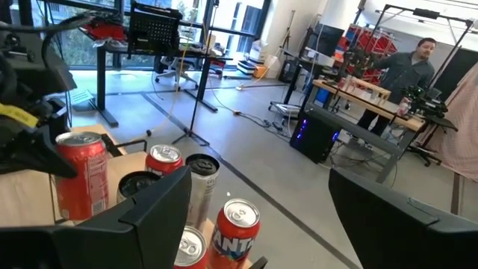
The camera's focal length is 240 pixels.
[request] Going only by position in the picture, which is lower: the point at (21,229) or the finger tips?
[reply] the point at (21,229)
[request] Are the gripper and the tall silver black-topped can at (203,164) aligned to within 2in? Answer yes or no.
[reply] no
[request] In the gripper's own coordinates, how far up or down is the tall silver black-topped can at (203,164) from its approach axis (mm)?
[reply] down: 122mm
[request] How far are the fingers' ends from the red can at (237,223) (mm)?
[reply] 252mm
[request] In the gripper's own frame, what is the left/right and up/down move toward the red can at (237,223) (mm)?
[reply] left: 19mm, then down: 180mm
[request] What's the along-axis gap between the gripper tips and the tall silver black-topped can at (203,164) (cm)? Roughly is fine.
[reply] 24cm
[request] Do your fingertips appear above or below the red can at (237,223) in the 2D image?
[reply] above
